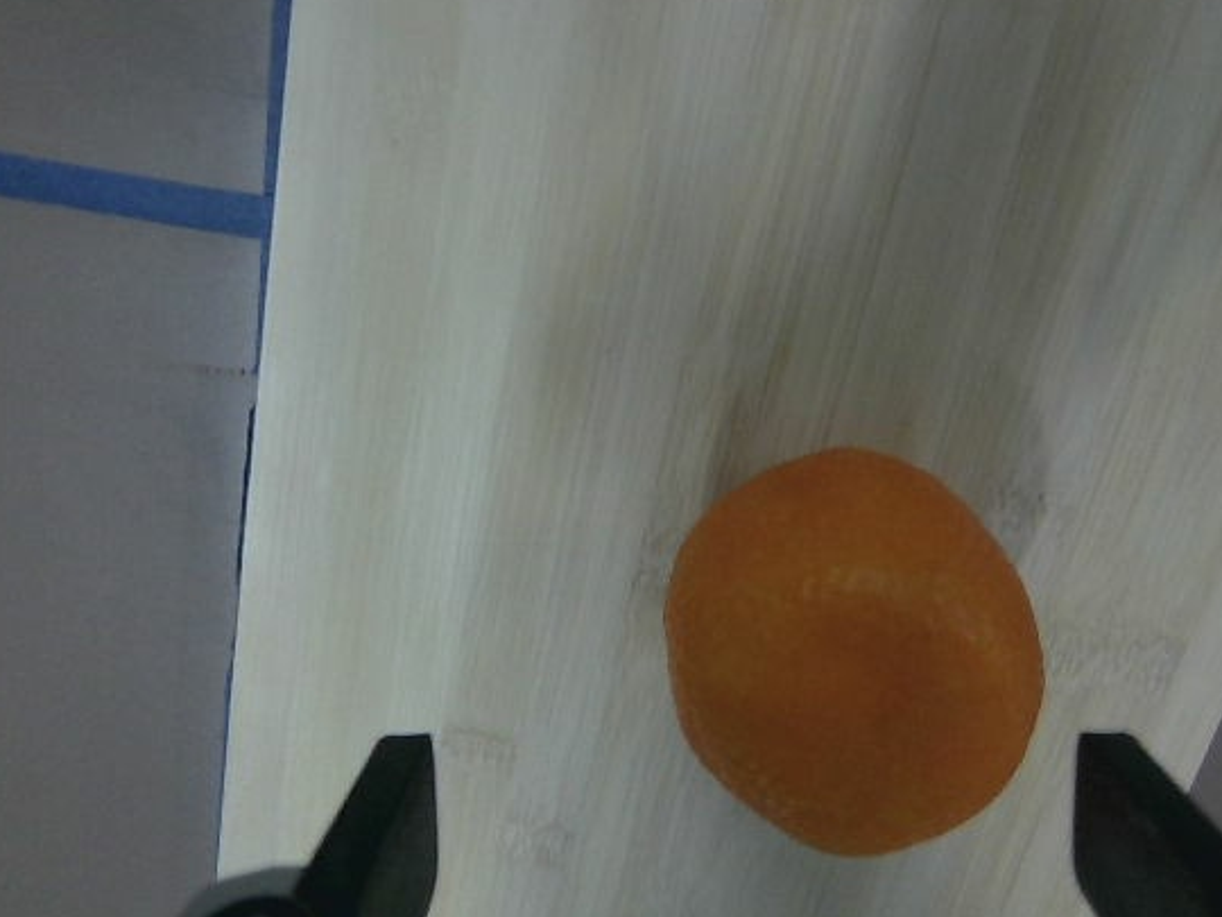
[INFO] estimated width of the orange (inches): 2.7
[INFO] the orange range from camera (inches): 7.0
